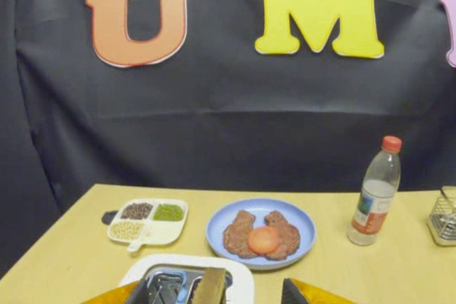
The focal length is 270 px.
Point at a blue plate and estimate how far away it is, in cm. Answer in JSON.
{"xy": [260, 206], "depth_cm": 58.7}
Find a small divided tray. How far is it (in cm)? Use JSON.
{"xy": [140, 230], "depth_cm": 52.6}
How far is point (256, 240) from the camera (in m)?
0.47
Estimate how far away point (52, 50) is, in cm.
62.9
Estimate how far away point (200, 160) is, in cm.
78.4
